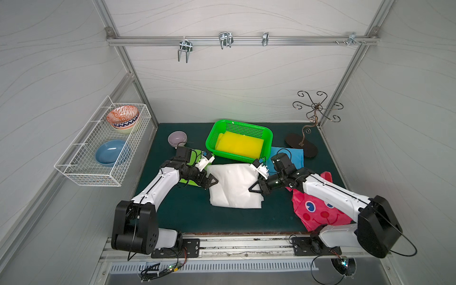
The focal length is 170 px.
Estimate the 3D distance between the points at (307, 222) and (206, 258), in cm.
47.7
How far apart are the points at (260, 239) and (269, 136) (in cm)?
55.5
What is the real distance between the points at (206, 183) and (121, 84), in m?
0.651
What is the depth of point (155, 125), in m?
1.239
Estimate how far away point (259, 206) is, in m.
0.732
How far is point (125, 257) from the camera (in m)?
0.733
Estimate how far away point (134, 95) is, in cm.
100.1
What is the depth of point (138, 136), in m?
0.716
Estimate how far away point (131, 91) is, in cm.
98.7
